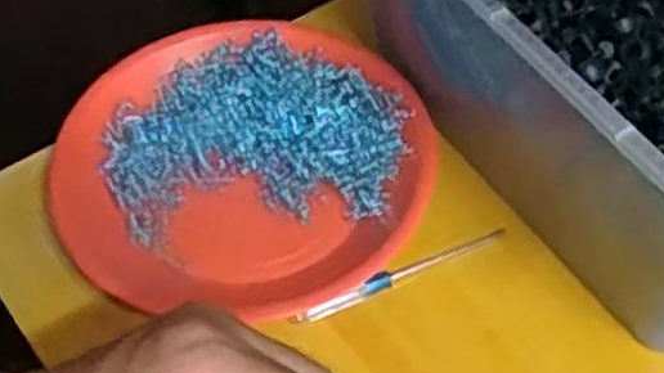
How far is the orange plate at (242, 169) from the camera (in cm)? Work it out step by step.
Edge pixels: (46, 169), (437, 169)
Physical span ≈ 21.7 cm
Span in the image = 437 − 46 = 391 px
Focal length ≈ 930 px
Depth = focal length × physical span / span in the image = 930 × 21.7 / 391 = 51.6 cm
